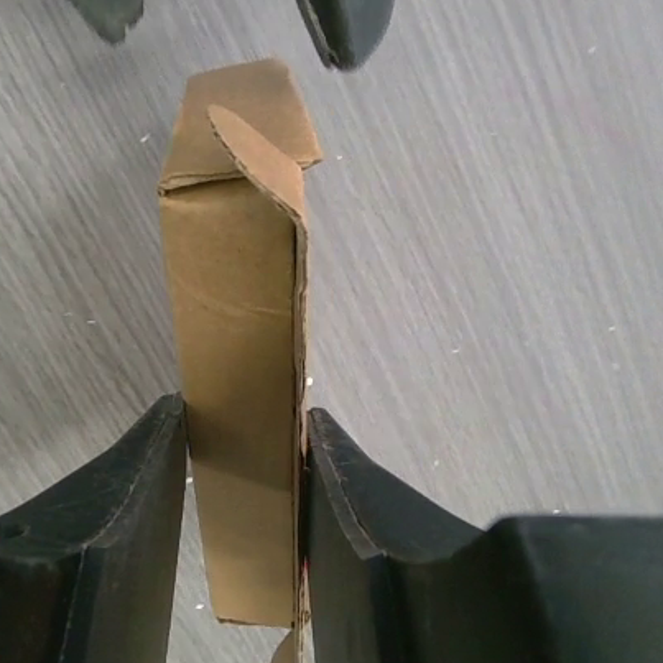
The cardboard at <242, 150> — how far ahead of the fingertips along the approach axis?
0.016 m.
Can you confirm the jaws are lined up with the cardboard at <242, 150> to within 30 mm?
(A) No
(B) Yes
A
